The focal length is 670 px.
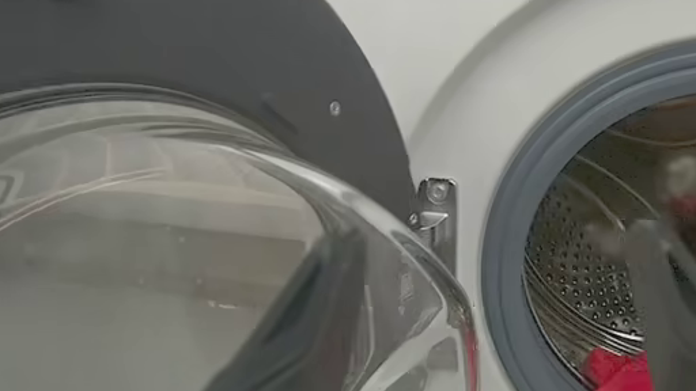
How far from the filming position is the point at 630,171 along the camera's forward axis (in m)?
0.705

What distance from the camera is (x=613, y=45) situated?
374 mm

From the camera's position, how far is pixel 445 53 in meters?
0.406

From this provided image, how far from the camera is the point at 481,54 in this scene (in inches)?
15.95

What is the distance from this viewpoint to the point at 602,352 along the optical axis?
52.8 centimetres
